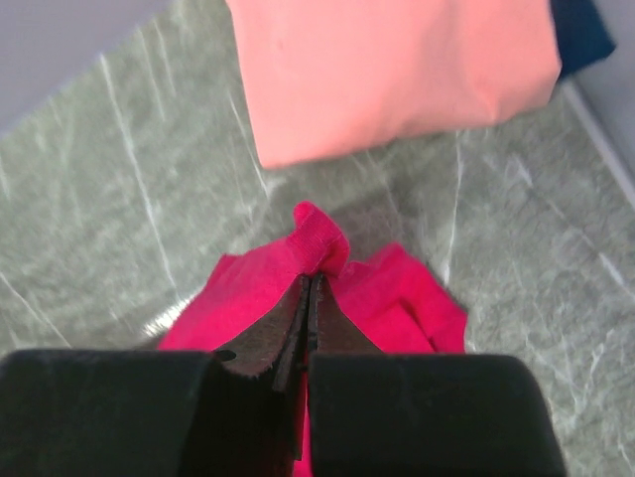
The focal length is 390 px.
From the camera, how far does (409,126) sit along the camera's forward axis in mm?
288

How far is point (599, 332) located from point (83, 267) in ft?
1.596

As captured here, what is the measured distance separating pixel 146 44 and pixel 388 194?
267 millimetres

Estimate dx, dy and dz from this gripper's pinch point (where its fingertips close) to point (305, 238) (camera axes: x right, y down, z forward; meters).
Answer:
(-0.003, -0.018, 0.016)

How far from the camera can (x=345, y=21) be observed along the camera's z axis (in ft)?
0.913

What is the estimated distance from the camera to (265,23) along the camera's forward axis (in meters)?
0.291

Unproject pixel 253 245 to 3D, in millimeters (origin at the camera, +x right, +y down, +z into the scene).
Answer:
(-68, 9, 366)

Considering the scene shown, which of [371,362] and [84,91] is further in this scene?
[84,91]

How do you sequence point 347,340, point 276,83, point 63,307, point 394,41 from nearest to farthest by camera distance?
point 347,340
point 394,41
point 276,83
point 63,307

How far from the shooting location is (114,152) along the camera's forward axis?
1.238ft

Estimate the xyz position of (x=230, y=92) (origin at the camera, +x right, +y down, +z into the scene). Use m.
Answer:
(-0.087, -0.131, 0.356)

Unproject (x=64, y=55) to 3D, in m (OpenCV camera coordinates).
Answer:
(-0.239, -0.166, 0.353)

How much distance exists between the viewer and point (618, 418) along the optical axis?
332 mm

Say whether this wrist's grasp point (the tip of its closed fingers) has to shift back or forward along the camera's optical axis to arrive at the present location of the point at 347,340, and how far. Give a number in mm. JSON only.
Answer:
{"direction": "back", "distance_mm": 64}

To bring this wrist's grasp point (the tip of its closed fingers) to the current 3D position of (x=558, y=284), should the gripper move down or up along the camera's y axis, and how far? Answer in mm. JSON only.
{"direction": "down", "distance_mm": 23}

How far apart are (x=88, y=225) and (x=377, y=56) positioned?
319 mm

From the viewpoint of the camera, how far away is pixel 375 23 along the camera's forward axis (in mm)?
275

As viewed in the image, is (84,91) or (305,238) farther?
(84,91)

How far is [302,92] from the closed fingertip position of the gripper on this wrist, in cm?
19.3

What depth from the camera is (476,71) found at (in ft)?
0.902

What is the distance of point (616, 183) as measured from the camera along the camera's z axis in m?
0.318

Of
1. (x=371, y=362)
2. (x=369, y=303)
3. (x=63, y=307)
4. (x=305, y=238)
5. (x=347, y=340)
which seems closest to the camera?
(x=371, y=362)

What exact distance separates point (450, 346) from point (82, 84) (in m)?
0.424

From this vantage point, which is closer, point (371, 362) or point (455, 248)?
point (371, 362)

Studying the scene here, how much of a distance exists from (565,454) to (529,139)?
277 millimetres

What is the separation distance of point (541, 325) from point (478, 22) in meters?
0.248

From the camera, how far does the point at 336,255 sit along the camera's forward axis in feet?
0.564
